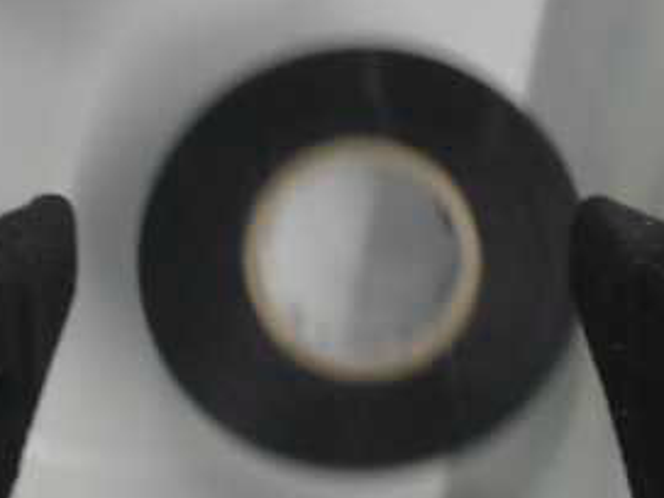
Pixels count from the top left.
Input: Can you tell how far the spot at pixel <428, 269> is from the camera (centimetres)? Number only.
Output: 26.5
Input: What distance separates the spot at pixel <611, 181> from the camera (centimetres)? Number only.
Output: 26.3
Input: Report the depth value at the spot at pixel <623, 106>. (in centimetres) Number only.
Output: 26.3
Input: Measure the spot at pixel <591, 106> to the spot at pixel <211, 157>, straight line. (in centimetres) Number only.
Output: 6.6
Input: For this image, is the spot at pixel <421, 465> less than 30 centimetres away from the camera? Reply YES or NO.
Output: YES
Input: what depth is the spot at pixel <211, 157> at
(in centimetres) Number only.
Output: 24.6
